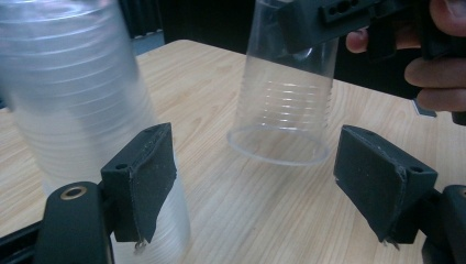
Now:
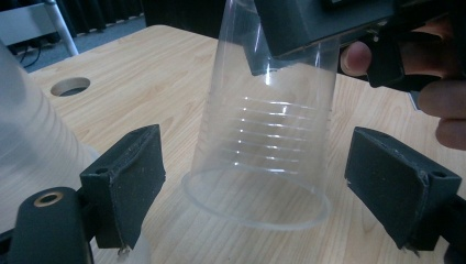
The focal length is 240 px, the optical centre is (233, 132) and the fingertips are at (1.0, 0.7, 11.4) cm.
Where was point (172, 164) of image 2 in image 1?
[202, 155]
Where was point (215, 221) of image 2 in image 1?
[243, 200]
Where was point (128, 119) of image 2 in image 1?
[162, 118]
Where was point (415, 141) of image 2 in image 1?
[417, 140]
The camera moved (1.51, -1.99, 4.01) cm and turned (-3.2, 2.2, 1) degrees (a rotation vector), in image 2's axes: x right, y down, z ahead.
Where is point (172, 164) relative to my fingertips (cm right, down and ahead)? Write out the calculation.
Same point in image 1: (202, 155)
Lens distortion: small
Without the rotation = (202, 155) rotated by (3.2, -2.2, -1) degrees = (193, 142)
Disparity in y = 142 − 164 = -22 px
Pixels from centre = 142 − 132 = 10 px
Depth = (focal length × move down − pixels from centre × move ahead) / disparity = (240 × (-1.99) − 10 × 4.01) / (-22) = (-477.6 − 40.1) / (-22) = -517.7 / (-22) = 23.5 cm
Right of the camera = (x − centre x) × depth / focal length = (172 − 233) × 23.5 / 240 = -6.0 cm
Down from the camera = (y − centre y) × depth / focal length = (164 − 132) × 23.5 / 240 = 3.1 cm
From the fingertips = (right, down, depth) − fingertips = (-6.0, 3.1, 23.5) − (1.0, 0.7, 11.4) = (-7.0, 2.4, 12.1) cm
Is that point where the fingertips would close? no
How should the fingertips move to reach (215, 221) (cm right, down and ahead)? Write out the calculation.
Same point in image 1: (243, 200)
Lens distortion: small
Without the rotation = (243, 200) rotated by (3.2, -2.2, -1) degrees = (235, 186)
Disparity in y = 186 − 221 = -35 px
Pixels from centre = 186 − 132 = 54 px
Depth = (focal length × move down − pixels from centre × move ahead) / disparity = (240 × (-1.99) − 54 × 4.01) / (-35) = (-477.6 − 216.54) / (-35) = -694.14 / (-35) = 19.8 cm
Right of the camera ≈ -1.4 cm
Down from the camera ≈ 7.5 cm
From the fingertips = (right, down, depth) − fingertips = (-1.4, 7.5, 19.8) − (1.0, 0.7, 11.4) = (-2.4, 6.8, 8.4) cm
Is that point where the fingertips would close? no
